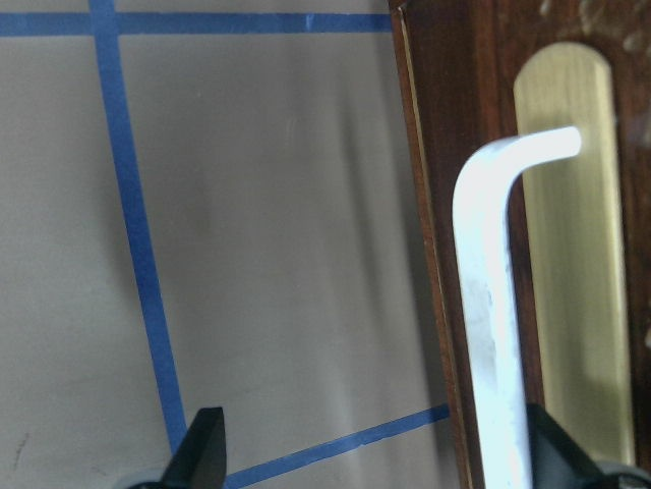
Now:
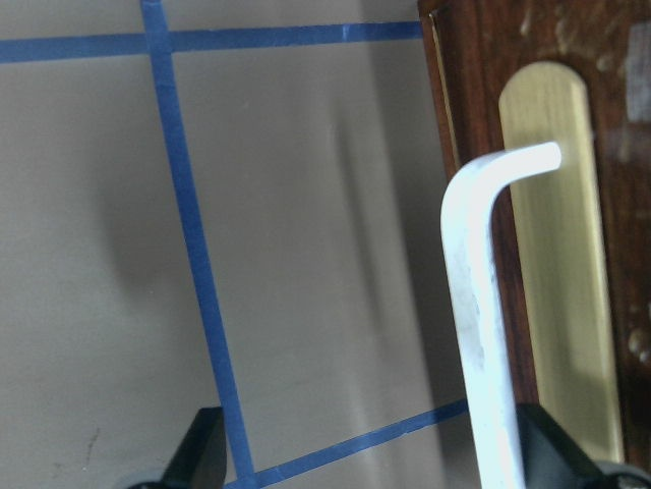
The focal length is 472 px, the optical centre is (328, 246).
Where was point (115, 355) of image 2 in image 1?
[47, 355]
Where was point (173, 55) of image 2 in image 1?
[120, 38]
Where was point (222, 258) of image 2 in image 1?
[168, 255]
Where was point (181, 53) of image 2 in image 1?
[129, 36]
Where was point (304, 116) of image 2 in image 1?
[262, 109]
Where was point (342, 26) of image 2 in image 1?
[305, 16]
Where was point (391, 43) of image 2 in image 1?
[358, 35]
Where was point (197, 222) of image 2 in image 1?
[142, 216]
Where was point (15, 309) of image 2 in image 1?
out of view
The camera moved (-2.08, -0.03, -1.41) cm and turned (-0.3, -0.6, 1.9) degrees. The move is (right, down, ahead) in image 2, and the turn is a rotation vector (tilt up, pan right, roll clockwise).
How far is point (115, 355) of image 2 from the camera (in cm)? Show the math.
Same point in image 1: (47, 355)
Lens distortion: small
Without the rotation = (47, 355) rotated by (0.3, 0.6, -1.9) degrees = (58, 361)
Disparity in x = 58 - 115 = -57 px
Pixels from centre = 58 - 328 = -270 px
Depth = (focal length * move right - pixels from centre * move ahead) / disparity = (472 * (-2.08) - (-270) * (-1.41)) / (-57) = (-981.76 - 380.7) / (-57) = -1362.46 / (-57) = 23.9 cm
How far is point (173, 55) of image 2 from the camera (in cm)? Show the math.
Same point in image 1: (120, 38)
Lens distortion: small
Without the rotation = (120, 38) rotated by (0.3, 0.6, -1.9) degrees = (119, 43)
Disparity in x = 119 - 173 = -54 px
Pixels from centre = 119 - 328 = -209 px
Depth = (focal length * move right - pixels from centre * move ahead) / disparity = (472 * (-2.08) - (-209) * (-1.41)) / (-54) = (-981.76 - 294.69) / (-54) = -1276.45 / (-54) = 23.6 cm
